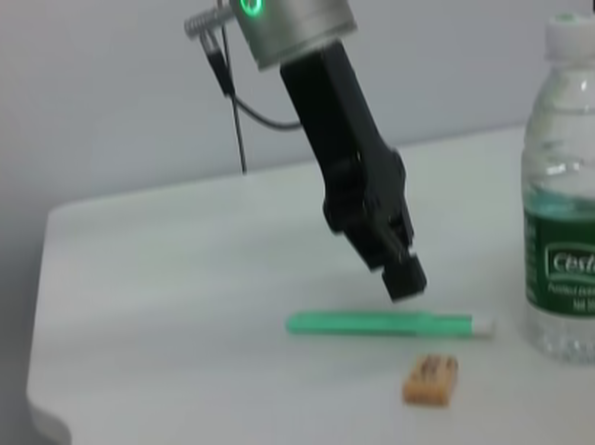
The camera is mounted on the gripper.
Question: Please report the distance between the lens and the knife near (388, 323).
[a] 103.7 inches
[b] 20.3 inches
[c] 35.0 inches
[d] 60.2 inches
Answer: [b] 20.3 inches

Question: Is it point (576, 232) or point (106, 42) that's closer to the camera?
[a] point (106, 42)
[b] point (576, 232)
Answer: [b] point (576, 232)

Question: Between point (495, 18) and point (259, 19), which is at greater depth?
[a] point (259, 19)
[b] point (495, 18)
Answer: [b] point (495, 18)

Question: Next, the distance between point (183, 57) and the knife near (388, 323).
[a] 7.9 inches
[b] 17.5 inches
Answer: [b] 17.5 inches

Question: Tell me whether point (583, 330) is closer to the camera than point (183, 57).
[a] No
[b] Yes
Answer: [b] Yes

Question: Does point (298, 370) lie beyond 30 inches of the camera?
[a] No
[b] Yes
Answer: [a] No

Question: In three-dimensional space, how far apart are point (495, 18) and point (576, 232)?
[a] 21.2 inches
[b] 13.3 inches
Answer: [a] 21.2 inches

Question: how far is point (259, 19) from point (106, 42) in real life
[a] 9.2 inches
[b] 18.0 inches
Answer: [b] 18.0 inches

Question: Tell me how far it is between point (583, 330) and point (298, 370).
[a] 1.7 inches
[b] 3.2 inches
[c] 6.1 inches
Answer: [c] 6.1 inches

